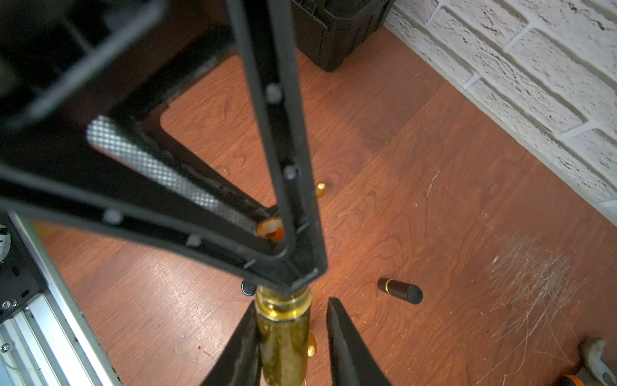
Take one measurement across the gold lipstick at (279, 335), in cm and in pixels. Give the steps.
Physical span ≈ 1.8 cm
Endpoints: (259, 335), (309, 337)
Span in the image = √((309 - 259)² + (337 - 335)²) = 50 px
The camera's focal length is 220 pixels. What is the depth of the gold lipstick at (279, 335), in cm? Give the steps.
Depth = focal length · physical span / span in the image = 220 · 1.8 / 50 = 7.9 cm
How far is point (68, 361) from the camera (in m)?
0.284
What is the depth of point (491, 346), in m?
0.313
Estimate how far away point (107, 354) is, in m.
0.289
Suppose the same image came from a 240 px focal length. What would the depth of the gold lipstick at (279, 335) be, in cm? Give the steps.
Depth = focal length · physical span / span in the image = 240 · 1.8 / 50 = 8.6 cm
